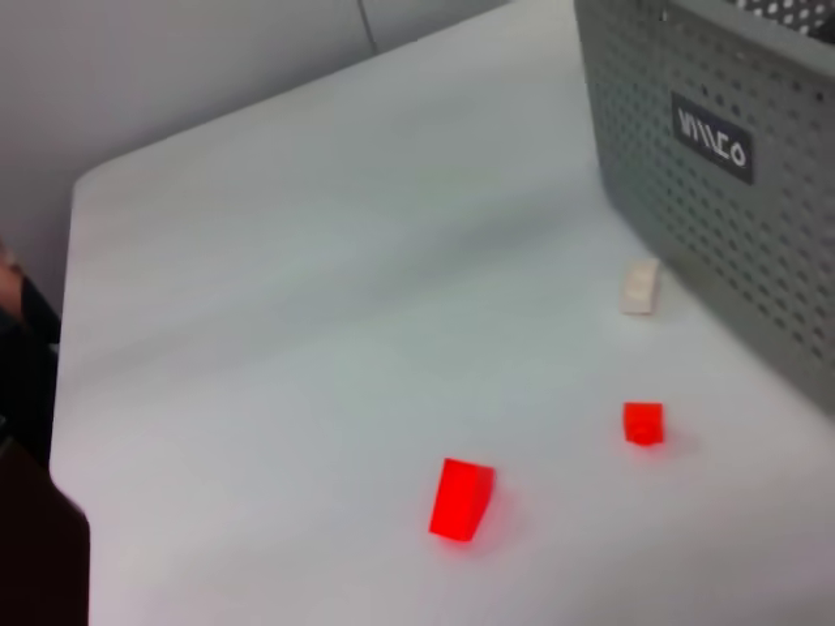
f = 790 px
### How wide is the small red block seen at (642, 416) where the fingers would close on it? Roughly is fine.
16 millimetres

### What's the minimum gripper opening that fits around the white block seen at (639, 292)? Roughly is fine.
16 millimetres

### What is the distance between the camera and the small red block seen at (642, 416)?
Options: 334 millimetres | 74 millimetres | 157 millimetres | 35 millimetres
334 millimetres

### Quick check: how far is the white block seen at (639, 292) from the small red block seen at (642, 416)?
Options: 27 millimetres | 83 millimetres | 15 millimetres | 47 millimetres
83 millimetres

